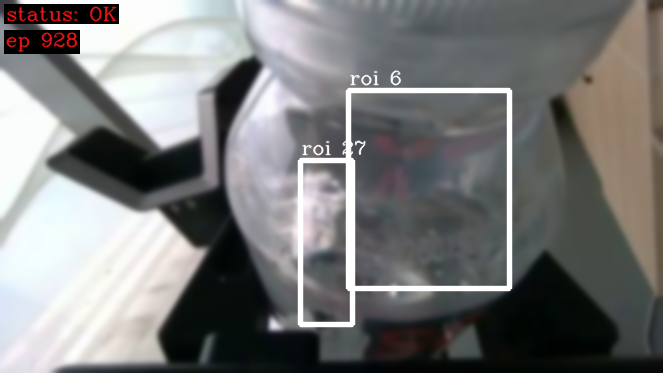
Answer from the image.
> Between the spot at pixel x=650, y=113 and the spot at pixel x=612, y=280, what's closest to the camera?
spot at pixel x=650, y=113
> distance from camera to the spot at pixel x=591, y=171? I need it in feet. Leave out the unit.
4.8
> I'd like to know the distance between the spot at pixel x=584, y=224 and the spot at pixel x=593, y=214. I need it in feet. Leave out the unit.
0.2
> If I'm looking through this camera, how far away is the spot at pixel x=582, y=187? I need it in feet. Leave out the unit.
4.7
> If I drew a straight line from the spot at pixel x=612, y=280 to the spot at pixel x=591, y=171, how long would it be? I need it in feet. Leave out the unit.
1.8
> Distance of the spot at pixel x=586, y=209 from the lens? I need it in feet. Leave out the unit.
4.4
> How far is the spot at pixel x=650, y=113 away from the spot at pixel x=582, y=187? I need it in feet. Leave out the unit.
3.0
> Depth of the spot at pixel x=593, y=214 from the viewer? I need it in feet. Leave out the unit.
4.3
